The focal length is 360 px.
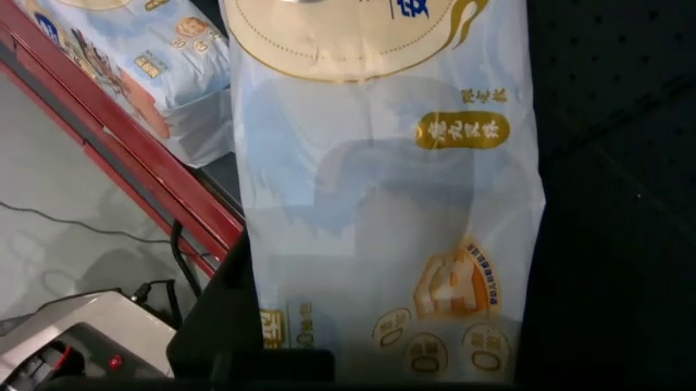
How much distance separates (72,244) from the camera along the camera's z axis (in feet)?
3.621

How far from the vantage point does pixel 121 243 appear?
1115 millimetres

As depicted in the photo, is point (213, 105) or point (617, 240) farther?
point (617, 240)

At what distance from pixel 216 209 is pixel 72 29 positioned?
16.0 centimetres

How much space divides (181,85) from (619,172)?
422 millimetres

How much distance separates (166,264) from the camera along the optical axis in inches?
43.51

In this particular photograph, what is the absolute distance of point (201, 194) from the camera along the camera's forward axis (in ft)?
1.026

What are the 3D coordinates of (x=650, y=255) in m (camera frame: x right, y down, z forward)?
(0.342, 0.070, 0.400)

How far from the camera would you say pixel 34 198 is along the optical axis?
1.132m

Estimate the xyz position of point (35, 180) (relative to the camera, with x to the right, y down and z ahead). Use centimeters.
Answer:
(-102.2, -4.3, 114.7)

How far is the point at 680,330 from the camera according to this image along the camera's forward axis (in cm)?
40.1

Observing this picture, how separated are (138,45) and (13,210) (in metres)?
1.290

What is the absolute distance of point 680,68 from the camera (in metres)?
0.297

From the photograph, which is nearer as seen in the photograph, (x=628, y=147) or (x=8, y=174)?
(x=628, y=147)

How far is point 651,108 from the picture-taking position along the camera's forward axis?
325 mm

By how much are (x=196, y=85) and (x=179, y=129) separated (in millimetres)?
40

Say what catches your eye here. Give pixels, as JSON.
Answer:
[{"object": "held pack", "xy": [380, 217]}]

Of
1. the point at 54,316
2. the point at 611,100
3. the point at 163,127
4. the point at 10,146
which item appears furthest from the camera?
the point at 10,146
